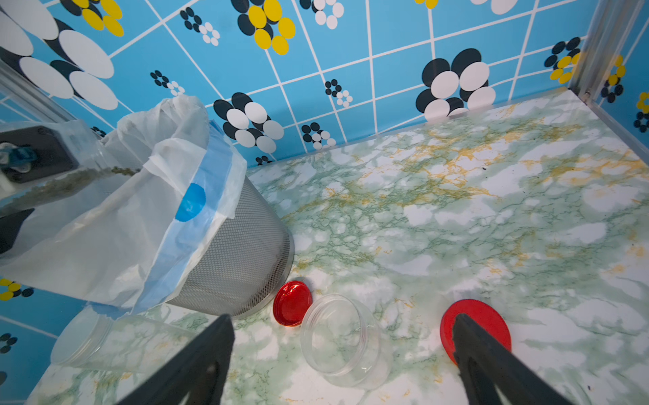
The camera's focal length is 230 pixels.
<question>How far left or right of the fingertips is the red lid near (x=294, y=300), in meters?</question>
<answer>Best guess: 0.072m to the left.</answer>
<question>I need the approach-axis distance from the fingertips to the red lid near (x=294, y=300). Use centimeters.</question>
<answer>19.8cm along the approach axis.</answer>
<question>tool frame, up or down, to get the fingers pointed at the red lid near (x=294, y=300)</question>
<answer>The gripper should go down.</answer>
